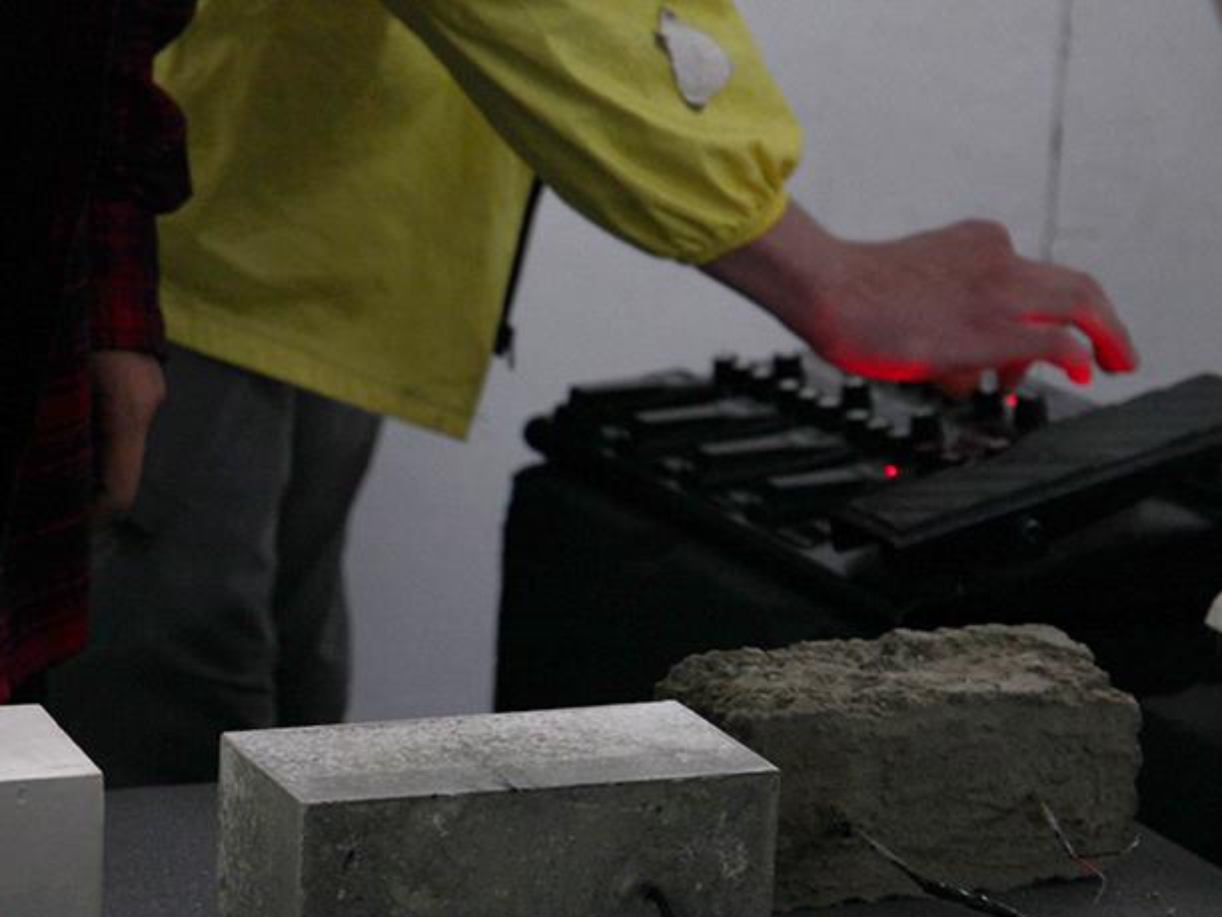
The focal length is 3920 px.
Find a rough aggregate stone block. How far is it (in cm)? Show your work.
Pixel: (492, 868)
Edges: (220, 884), (771, 856)
Size in pixels = √((771 - 220)² + (884 - 856)²) = 552 px
True size ≈ 21.2 cm
Depth = focal length · true size / size in pixels = 3920 · 21.2 / 552 = 150.6 cm
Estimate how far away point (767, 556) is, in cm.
200.1
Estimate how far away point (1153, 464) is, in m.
1.928
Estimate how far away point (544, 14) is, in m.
1.961
